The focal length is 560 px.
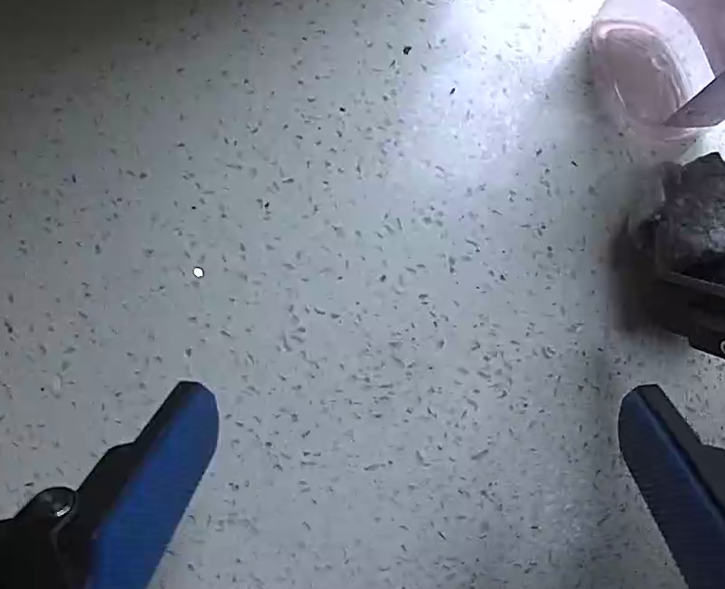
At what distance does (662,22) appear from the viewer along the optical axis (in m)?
0.164

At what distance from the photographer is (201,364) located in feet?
0.577

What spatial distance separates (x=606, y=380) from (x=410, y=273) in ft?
0.268

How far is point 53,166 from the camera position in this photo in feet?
0.600

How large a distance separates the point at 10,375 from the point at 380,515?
5.41 inches

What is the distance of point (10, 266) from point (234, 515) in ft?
0.389

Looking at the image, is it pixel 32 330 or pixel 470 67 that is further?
pixel 470 67

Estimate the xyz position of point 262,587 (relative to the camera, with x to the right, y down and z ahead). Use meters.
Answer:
(-0.035, 0.098, 0.164)

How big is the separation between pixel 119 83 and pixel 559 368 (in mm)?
198

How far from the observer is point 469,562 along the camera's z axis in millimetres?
170

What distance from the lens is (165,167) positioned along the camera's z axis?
187mm

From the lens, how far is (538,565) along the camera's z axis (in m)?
0.171

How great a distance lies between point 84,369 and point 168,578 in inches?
2.97

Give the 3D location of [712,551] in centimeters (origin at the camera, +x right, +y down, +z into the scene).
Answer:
(5.2, 4.2, 6.7)

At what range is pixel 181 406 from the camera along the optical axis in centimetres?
10.8

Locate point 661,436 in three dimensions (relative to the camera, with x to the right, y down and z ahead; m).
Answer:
(0.055, 0.028, 0.090)

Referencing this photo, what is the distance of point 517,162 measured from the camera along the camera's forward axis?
198mm

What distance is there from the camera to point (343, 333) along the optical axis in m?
0.182

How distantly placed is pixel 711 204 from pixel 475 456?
0.396ft
